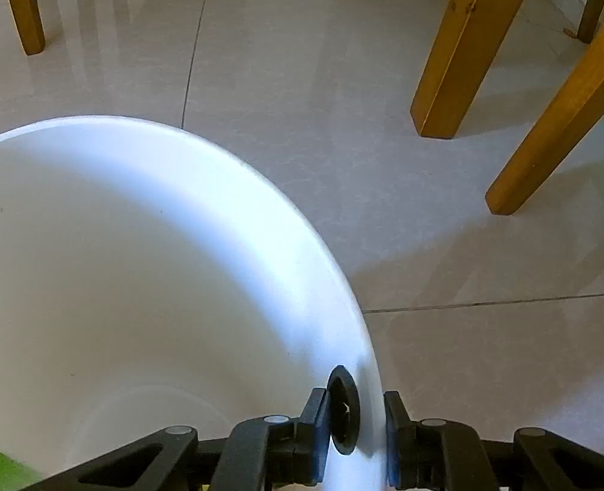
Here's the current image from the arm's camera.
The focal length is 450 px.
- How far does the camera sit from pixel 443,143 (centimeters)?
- 58.9 centimeters
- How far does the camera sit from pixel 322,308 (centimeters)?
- 13.8 centimeters
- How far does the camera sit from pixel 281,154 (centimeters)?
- 53.4 centimeters
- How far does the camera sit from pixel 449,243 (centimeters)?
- 49.2 centimeters
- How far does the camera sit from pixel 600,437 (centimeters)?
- 37.3 centimeters
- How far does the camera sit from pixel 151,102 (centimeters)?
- 56.7 centimeters
